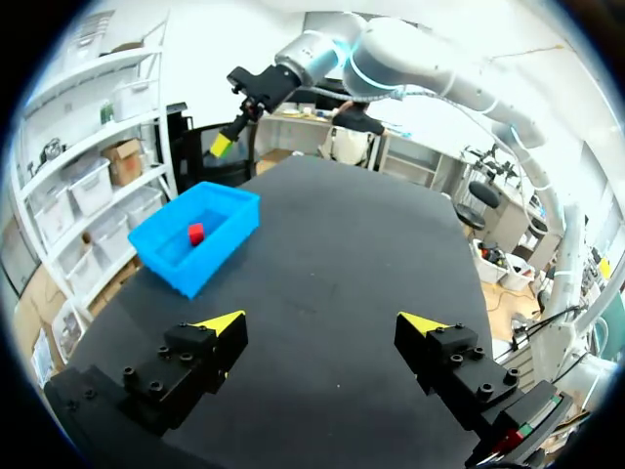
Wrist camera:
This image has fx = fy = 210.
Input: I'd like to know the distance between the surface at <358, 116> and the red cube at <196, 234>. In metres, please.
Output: 1.9
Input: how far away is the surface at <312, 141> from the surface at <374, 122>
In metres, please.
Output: 1.4
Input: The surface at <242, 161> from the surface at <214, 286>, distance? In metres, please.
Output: 1.1
